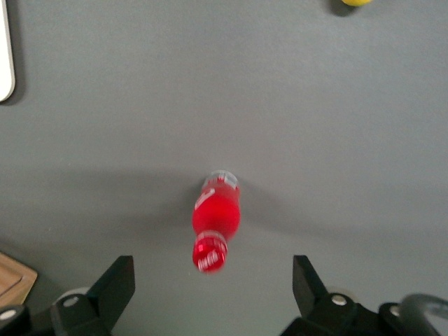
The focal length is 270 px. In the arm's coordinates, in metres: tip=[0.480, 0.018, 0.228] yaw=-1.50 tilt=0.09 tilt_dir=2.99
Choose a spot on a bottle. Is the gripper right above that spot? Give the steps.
Bottle: at (215, 218)
Spot straight below the gripper: (220, 193)
Offset right in the image: about -0.004 m
Offset up in the image: about -0.011 m
Image right, in the arm's axes = (cos(yaw), sin(yaw)) = (cos(-1.50), sin(-1.50)) = (0.071, -0.997)
Image up, in the arm's axes = (-sin(yaw), cos(yaw)) = (0.997, 0.071)
Move = offset right * image right + offset up * image up = -0.004 * (0.071, -0.997) + (-0.011) * (0.997, 0.071) = (-0.011, 0.003) m
Target = tip + move = (0.480, 0.018) + (-0.011, 0.003) = (0.469, 0.021) m
Length of the move = sqrt((-0.011)^2 + 0.003^2) = 0.011 m
Lined up (within 0.02 m)? 0.011 < 0.02, so yes
